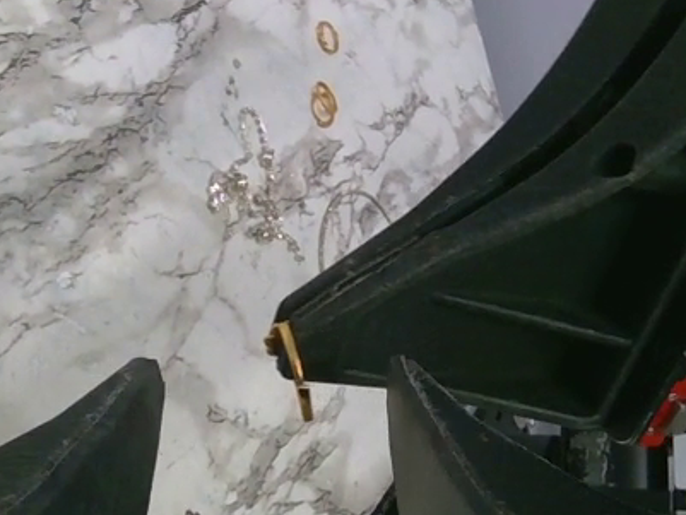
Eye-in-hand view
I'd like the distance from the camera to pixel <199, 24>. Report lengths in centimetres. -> 37.8
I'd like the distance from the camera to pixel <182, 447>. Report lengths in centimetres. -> 33.0
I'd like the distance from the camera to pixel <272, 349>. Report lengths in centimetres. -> 16.2
